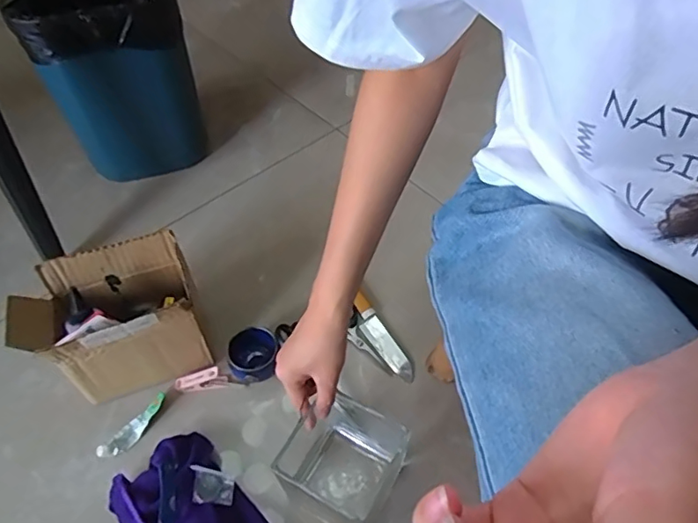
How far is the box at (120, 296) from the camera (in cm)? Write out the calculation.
Edge pixels: (4, 344), (194, 291)
Physical size ≈ 22.3 cm
Apparent size = √((194 - 4)² + (344 - 291)²) = 197 px
Focal length ≈ 540 px
Distance from the camera = focal length · physical size / apparent size = 540 · 22.3 / 197 = 61.1 cm
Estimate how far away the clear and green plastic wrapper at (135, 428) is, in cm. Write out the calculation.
Edge pixels: (97, 456), (166, 396)
Physical size ≈ 10.3 cm
Apparent size = √((166 - 97)² + (456 - 396)²) = 91 px
Distance from the camera = focal length · physical size / apparent size = 540 · 10.3 / 91 = 61.1 cm
